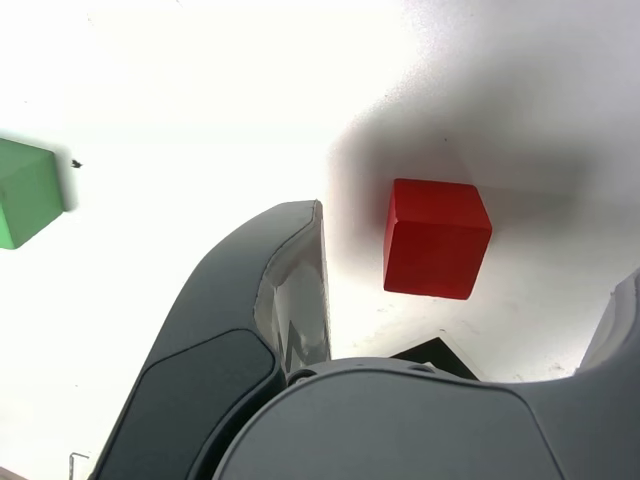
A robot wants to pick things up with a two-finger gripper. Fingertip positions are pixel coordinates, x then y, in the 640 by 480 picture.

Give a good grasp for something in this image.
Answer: [[372, 259], [478, 171]]

